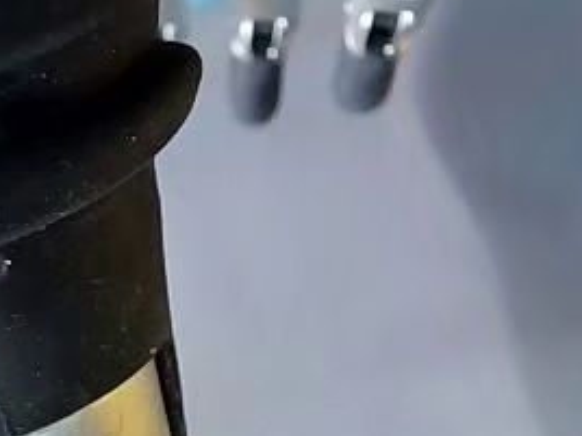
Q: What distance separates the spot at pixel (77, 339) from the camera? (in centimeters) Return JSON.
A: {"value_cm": 7.3}
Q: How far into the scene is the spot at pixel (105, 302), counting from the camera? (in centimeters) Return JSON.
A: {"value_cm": 7.3}
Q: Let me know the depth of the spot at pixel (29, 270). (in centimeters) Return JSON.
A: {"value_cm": 6.5}
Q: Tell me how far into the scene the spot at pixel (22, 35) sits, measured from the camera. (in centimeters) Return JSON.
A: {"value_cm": 5.1}
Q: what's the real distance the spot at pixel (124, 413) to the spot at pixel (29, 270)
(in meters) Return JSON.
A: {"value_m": 0.027}
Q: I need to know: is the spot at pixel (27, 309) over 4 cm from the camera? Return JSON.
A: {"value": true}
